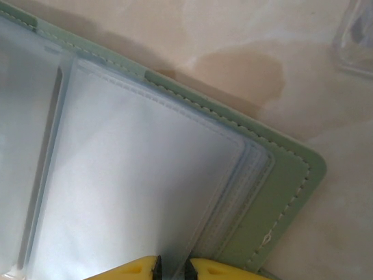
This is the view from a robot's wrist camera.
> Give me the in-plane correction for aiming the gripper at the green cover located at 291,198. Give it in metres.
right: 0.033 m, up: 0.031 m
